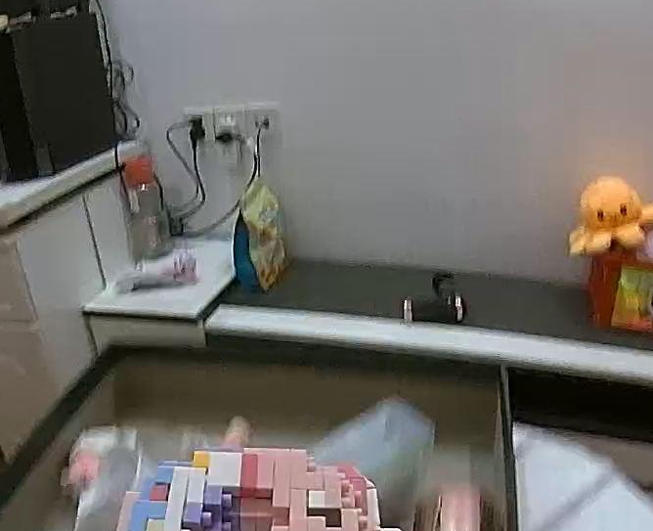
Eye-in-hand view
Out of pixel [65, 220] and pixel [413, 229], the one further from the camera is pixel [413, 229].
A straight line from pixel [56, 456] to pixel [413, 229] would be 1.17 m long.
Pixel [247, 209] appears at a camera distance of 1.33 m.
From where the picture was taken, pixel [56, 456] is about 0.34 m away.
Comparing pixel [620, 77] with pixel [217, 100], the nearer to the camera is pixel [620, 77].
